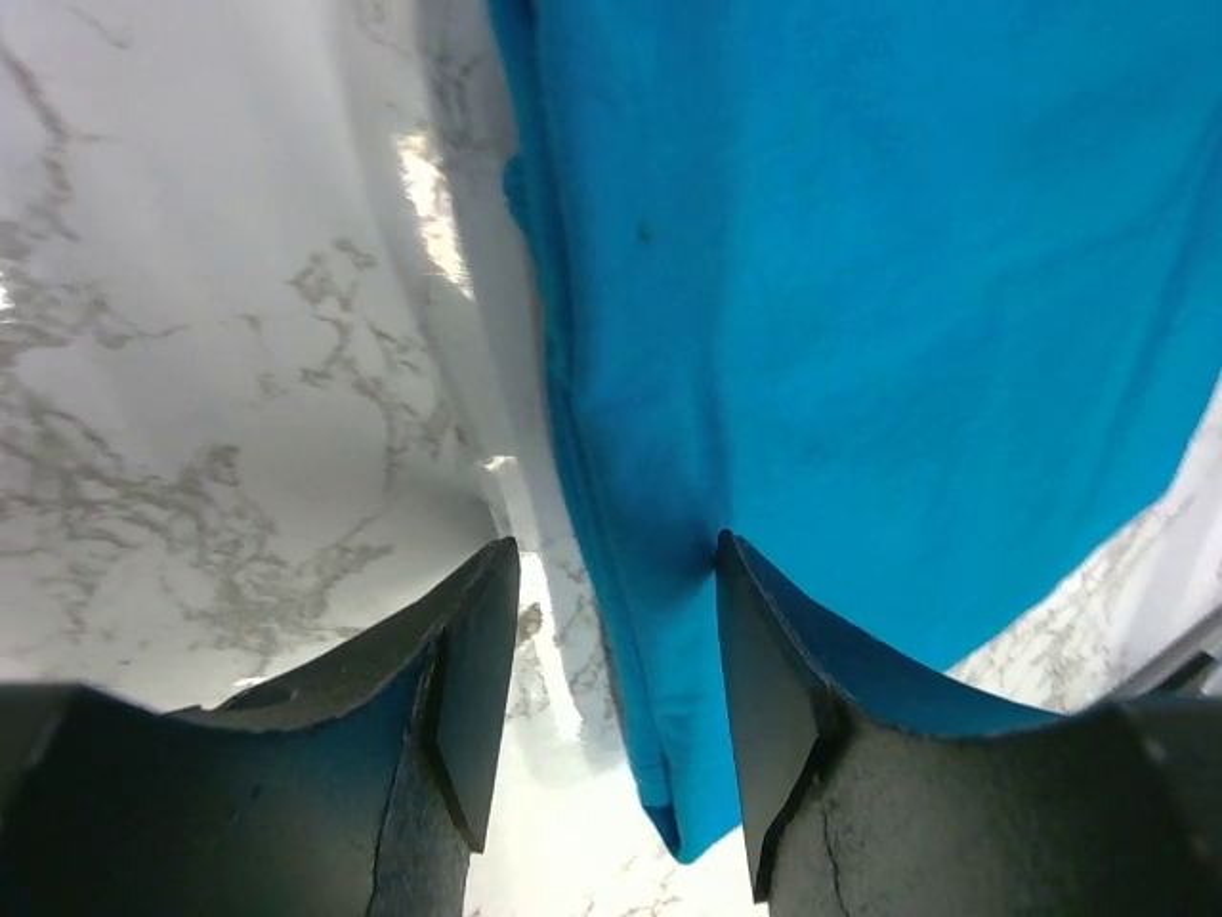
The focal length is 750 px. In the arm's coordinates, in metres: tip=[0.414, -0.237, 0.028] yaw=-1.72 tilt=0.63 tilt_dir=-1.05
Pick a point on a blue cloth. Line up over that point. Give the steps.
Blue cloth: pixel (881, 258)
Going straight down, the gripper lands at: (611, 553)
Offset right in the picture ≈ 0.067 m
Offset up in the picture ≈ 0.050 m
Picture right, in the arm's axes = (cos(yaw), sin(yaw)) = (cos(-1.72), sin(-1.72)) = (-0.149, -0.989)
Picture up, in the arm's axes = (-sin(yaw), cos(yaw)) = (0.989, -0.149)
Move = offset right · picture right + offset up · picture up = 0.067 · (-0.149, -0.989) + 0.050 · (0.989, -0.149) = (0.039, -0.074) m
New position = tip + move = (0.414, -0.237) + (0.039, -0.074) = (0.453, -0.311) m
Distance to move = √(0.039² + (-0.074)²) = 0.084 m
Lined up to begin with (within 0.02 m)? 0.084 ≥ 0.02, so no
